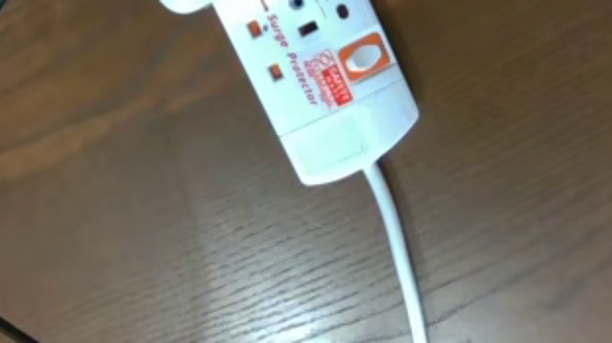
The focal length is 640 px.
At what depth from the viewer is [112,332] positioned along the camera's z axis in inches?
14.83

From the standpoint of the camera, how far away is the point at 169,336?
1.226ft

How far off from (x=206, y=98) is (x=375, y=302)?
0.146 m

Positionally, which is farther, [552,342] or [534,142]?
[552,342]

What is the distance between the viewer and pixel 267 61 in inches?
11.92

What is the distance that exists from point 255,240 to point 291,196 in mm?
32

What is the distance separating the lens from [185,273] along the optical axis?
0.362 meters

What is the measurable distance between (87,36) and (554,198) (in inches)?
10.10

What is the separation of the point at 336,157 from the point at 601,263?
150 millimetres

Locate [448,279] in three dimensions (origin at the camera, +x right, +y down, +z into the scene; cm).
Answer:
(7.5, 5.8, 35.1)

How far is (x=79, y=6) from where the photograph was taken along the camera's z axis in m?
0.328

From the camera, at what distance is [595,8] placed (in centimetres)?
31.4

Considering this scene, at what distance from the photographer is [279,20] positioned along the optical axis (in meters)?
0.297

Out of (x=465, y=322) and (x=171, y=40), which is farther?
(x=465, y=322)

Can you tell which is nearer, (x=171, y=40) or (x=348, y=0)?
(x=348, y=0)

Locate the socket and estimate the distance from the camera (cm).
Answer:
[306,30], 29.7 cm

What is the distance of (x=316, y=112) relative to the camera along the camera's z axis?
1.006 feet

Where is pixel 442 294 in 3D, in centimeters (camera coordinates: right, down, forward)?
(7.3, 6.7, 35.3)
